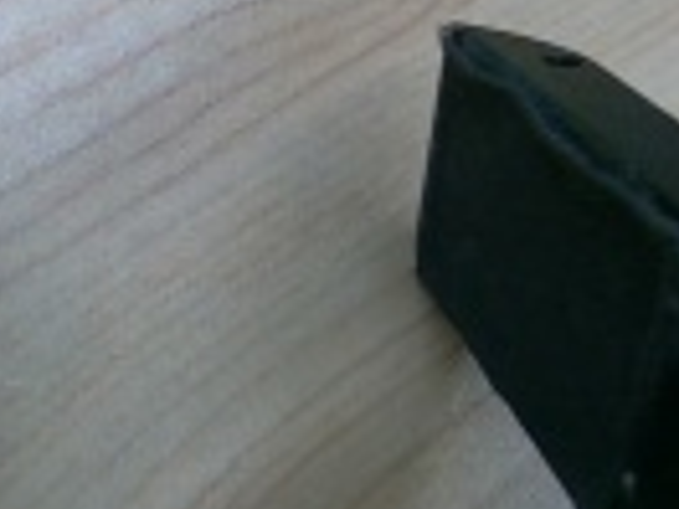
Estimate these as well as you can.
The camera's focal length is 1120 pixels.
1. Estimate the distance from the camera to the point at [480, 213]. In cm, please. No need to be exact.
Approximately 9 centimeters
2. How far does the point at [64, 311] lie from the point of view of this shot (cm)? No need to be exact.
Approximately 10 centimeters
3. Is the camera closer to the point at [547, 167] than to the point at [48, 233]? Yes or no?
Yes
4. Please report the distance between the lens and the point at [424, 388]. In cm, please. No need to be exact.
Approximately 11 centimeters
5. Work out how far the point at [424, 388] is from the point at [480, 213]. In cm, please. No need to be exact.
Approximately 2 centimeters
